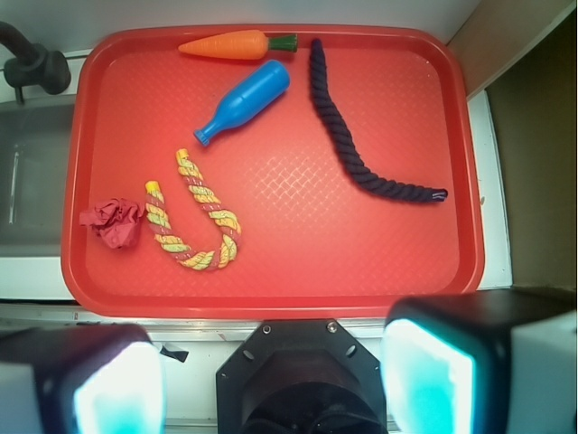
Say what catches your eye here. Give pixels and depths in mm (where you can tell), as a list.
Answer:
- striped rope toy [158,220]
- red paper [114,223]: 271 mm
- red tray [379,245]: 304 mm

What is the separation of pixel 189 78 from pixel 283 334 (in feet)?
0.943

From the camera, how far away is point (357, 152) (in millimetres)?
308

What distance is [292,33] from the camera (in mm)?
325

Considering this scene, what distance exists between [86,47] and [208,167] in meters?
0.228

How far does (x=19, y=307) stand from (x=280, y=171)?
0.321 meters

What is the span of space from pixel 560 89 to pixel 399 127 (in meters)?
0.151

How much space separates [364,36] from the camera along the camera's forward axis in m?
0.320

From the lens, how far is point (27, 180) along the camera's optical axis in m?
0.320

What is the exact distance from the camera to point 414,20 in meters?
0.311

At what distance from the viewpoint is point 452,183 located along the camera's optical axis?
1.023ft

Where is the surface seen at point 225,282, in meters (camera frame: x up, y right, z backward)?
(-0.061, -0.049, -0.299)

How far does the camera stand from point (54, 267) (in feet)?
1.003

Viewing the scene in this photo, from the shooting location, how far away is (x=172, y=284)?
298mm

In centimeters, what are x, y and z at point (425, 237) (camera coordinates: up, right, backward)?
(-1.6, 15.7, -30.5)
